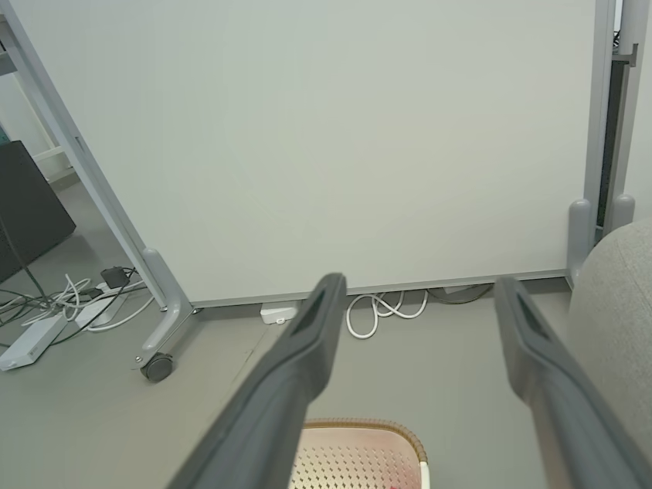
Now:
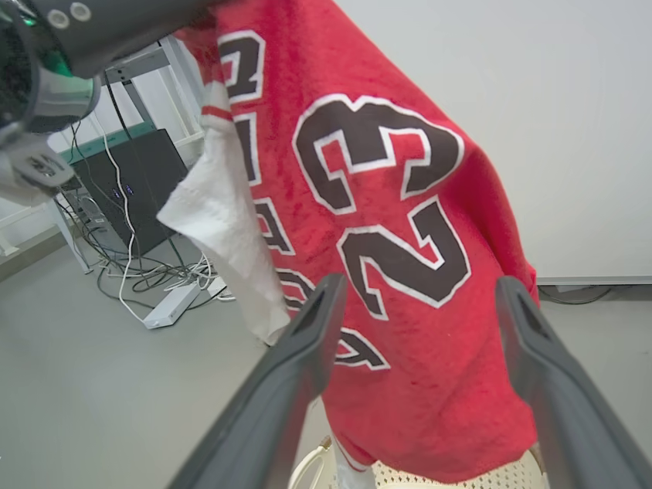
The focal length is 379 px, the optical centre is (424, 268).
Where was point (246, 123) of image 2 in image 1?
moved
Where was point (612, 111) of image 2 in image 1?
[472, 127]
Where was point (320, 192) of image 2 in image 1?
moved
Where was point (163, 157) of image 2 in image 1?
[19, 172]
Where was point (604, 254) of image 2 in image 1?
[480, 256]
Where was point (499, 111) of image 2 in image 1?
[372, 126]
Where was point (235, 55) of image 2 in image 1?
moved
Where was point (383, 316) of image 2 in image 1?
moved
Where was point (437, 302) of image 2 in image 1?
moved
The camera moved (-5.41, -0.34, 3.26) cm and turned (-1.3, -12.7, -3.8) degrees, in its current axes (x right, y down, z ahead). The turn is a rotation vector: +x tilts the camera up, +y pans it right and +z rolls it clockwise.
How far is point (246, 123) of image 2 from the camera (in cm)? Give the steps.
In image 1: it moved, so can't triangulate
Estimated depth ≈ 13.8 cm
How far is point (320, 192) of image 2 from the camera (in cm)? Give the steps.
In image 1: it moved, so can't triangulate
Estimated depth ≈ 14.2 cm
